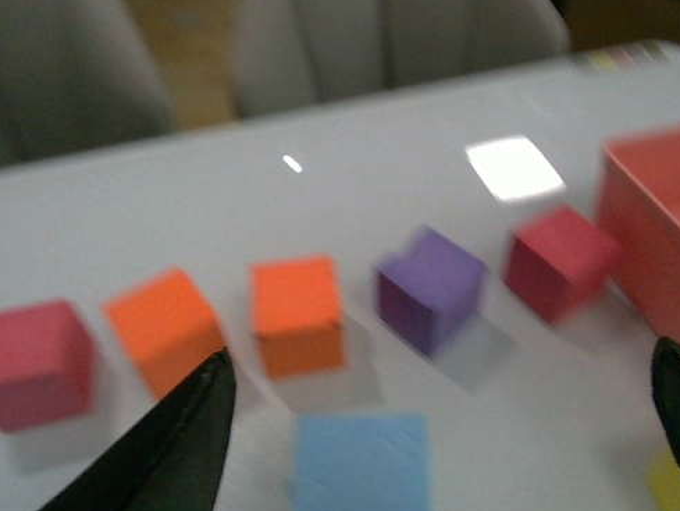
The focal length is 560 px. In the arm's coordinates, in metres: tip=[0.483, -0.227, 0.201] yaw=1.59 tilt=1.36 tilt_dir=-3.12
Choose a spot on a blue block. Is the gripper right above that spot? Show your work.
Blue block: at (360, 482)
Going straight down, the gripper lands: below the image
Error right in the image ≈ -0.009 m
Error up in the image ≈ 0.059 m
Image right, in the arm's axes = (cos(yaw), sin(yaw)) = (cos(1.59), sin(1.59)) = (-0.019, 1.000)
Image up, in the arm's axes = (-sin(yaw), cos(yaw)) = (-1.000, -0.019)
Move = error right × image right + error up × image up = -0.009 × (-0.019, 1.000) + 0.059 × (-1.000, -0.019) = (-0.059, -0.010) m
Target = tip + move = (0.483, -0.227) + (-0.059, -0.010) = (0.424, -0.237) m
Distance to move = √((-0.059)² + (-0.010)²) = 0.060 m
Lined up (within 0.02 m)? 0.060 ≥ 0.02, so no
